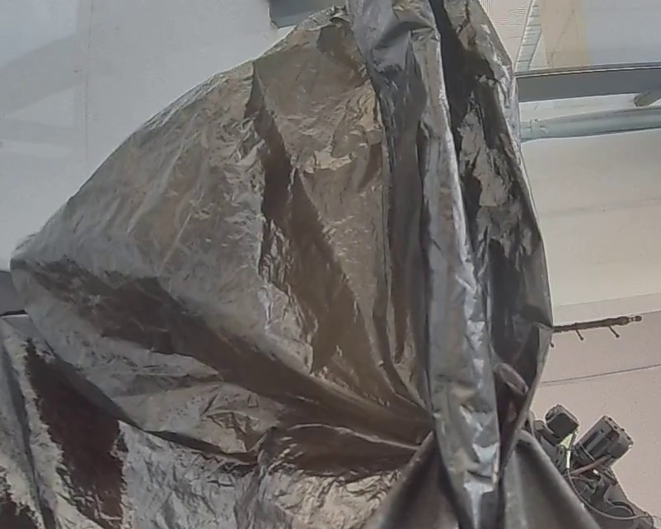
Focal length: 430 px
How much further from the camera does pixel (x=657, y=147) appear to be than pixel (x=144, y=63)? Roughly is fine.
2.0 metres.
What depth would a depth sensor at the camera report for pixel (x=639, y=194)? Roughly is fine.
2.8 metres.
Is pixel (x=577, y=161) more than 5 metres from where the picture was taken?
No.
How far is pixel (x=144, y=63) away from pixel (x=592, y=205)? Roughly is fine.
3.3 metres.
